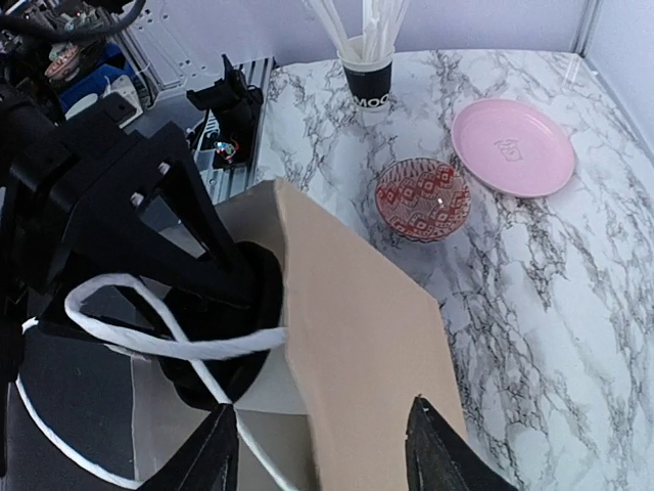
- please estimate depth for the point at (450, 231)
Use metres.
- 0.396 m.
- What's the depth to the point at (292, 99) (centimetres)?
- 61.9 cm.
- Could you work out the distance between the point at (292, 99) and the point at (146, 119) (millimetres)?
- 349 mm.
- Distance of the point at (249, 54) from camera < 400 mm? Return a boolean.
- False
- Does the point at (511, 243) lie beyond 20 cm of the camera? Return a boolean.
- True
